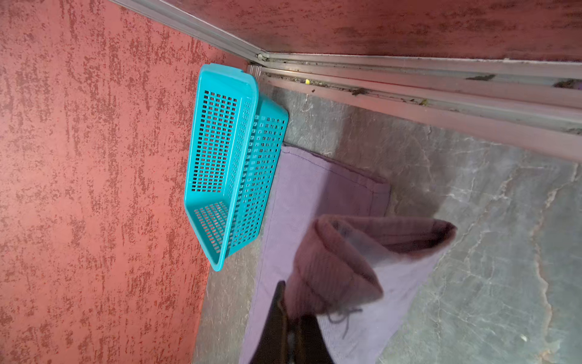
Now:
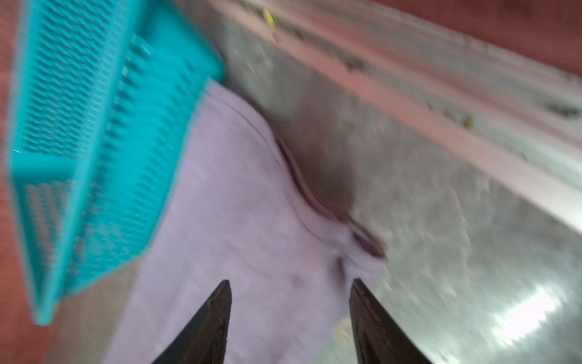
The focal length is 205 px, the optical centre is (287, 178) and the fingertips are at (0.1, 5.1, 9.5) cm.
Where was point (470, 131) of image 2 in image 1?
[426, 106]
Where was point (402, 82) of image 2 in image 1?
[385, 92]
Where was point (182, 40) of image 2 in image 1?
[270, 109]
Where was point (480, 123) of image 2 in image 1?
[431, 101]
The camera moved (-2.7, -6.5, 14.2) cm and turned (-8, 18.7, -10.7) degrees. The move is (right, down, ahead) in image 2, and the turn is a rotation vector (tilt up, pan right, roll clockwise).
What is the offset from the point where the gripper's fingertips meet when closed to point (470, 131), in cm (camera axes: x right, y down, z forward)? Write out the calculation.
Match in image 1: (426, 106)
Lens distortion: small
With the camera's turn undone = (426, 106) rotated by (8, -18.7, 10.7) degrees = (359, 105)
Parallax in x = 359 - 470 = -111 px
Pixels from centre = 359 - 287 = 72 px
Depth = (focal length * move right - pixels from centre * move ahead) / parallax = (205 * (-2.7) - 72 * 14.2) / (-111) = (-553.5 - 1022.4) / (-111) = -1575.9 / (-111) = 14.2 cm
Right of the camera ≈ 12.8 cm
Down from the camera ≈ -3.0 cm
Offset = (right, down, depth) - fingertips = (12.8, -3.0, 14.2) - (0.1, 5.1, 9.5) = (12.7, -8.1, 4.7) cm
Would the fingertips close on that exact spot? no
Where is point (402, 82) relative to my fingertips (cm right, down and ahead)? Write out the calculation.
Match in image 1: (385, 92)
Lens distortion: small
With the camera's turn undone = (385, 92) rotated by (8, -18.7, 10.7) degrees = (331, 81)
Parallax in x = 331 - 402 = -71 px
Pixels from centre = 331 - 287 = 44 px
Depth = (focal length * move right - pixels from centre * move ahead) / parallax = (205 * (-2.7) - 44 * 14.2) / (-71) = (-553.5 - 624.8) / (-71) = -1178.3 / (-71) = 16.6 cm
Right of the camera ≈ 9.3 cm
Down from the camera ≈ -7.3 cm
Offset = (right, down, depth) - fingertips = (9.3, -7.3, 16.6) - (0.1, 5.1, 9.5) = (9.2, -12.4, 7.1) cm
Would the fingertips close on that exact spot? no
